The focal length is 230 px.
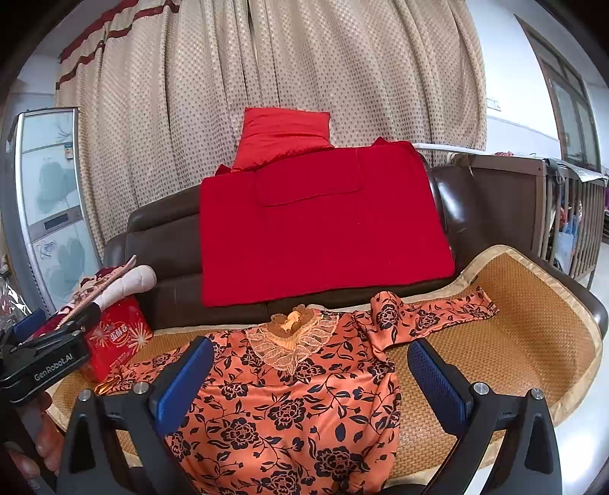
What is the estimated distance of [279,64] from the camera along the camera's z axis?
0.869 metres

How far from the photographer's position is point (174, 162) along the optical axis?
1.011 metres

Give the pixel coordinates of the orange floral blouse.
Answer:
(289, 411)

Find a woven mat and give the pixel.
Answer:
(514, 324)

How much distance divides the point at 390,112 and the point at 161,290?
1.312 metres

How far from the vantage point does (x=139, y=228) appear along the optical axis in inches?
36.99

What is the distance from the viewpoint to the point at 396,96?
0.881m

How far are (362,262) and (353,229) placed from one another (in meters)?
0.115

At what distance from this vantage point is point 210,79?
2.726ft

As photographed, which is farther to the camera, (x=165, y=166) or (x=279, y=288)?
(x=165, y=166)

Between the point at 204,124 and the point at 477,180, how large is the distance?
1261mm

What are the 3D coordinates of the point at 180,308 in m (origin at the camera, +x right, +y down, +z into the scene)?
(-0.490, 0.173, 0.805)

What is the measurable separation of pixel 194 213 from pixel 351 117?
0.853 meters

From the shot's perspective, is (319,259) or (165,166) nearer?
(319,259)

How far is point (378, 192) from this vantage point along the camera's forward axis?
2.504ft

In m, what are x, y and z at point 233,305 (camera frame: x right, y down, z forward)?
(-0.256, 0.143, 0.785)

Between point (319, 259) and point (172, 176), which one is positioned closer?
point (319, 259)

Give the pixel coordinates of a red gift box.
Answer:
(118, 339)

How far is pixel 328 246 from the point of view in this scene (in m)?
0.764

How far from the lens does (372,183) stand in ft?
2.519
